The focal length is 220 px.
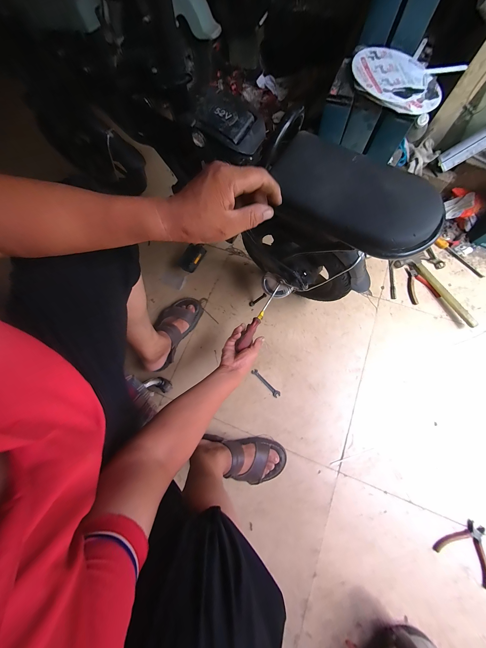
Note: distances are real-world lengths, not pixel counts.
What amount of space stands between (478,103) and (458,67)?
0.456ft

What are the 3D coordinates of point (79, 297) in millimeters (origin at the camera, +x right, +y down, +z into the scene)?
(-288, -47, 381)

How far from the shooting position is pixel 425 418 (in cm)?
67.7

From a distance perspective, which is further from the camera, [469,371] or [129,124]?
[469,371]

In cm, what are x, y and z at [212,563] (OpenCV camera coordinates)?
(-3.1, 24.4, 22.0)

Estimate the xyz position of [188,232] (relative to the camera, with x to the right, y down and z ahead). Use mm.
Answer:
(-68, -112, 266)

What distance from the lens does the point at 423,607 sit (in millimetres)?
577

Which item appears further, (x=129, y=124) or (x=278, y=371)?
(x=278, y=371)

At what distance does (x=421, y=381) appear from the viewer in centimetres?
70.4

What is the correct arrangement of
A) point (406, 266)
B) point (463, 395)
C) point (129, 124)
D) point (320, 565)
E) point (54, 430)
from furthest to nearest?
1. point (406, 266)
2. point (463, 395)
3. point (320, 565)
4. point (129, 124)
5. point (54, 430)

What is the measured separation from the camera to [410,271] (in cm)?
80.8

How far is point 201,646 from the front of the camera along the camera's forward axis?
6.81 inches

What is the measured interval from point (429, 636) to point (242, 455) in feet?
2.05

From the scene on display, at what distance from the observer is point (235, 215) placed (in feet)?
0.87

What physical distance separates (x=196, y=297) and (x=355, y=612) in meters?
1.02

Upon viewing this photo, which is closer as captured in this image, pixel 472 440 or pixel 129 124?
pixel 129 124

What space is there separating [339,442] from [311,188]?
0.70m

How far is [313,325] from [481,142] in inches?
30.60

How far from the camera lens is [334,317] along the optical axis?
787 mm

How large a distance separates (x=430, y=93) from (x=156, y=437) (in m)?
1.06

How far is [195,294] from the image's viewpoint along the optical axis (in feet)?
2.73

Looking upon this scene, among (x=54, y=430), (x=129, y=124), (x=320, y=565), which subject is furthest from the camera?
(x=320, y=565)

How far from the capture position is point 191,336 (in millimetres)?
791
